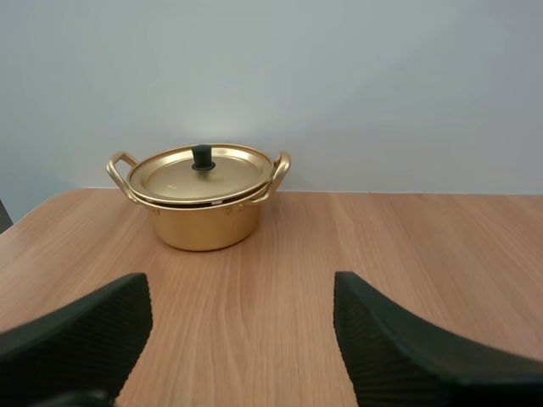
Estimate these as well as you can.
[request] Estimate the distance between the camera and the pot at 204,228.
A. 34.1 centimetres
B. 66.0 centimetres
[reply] A. 34.1 centimetres
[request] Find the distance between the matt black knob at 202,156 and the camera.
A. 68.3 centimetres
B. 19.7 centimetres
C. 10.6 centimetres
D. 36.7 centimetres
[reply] D. 36.7 centimetres
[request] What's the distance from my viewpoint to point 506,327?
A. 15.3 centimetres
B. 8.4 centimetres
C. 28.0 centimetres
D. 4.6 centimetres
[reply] C. 28.0 centimetres
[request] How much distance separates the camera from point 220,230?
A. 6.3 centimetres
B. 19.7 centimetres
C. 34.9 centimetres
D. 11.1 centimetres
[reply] C. 34.9 centimetres
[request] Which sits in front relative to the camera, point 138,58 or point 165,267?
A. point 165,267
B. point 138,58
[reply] A. point 165,267
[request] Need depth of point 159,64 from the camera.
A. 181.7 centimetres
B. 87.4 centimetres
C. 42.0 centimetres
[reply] C. 42.0 centimetres
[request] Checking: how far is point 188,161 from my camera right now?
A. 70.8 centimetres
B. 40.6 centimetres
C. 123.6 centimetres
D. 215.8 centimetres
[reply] B. 40.6 centimetres
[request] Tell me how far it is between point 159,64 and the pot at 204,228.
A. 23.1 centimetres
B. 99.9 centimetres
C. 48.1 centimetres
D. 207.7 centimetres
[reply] A. 23.1 centimetres
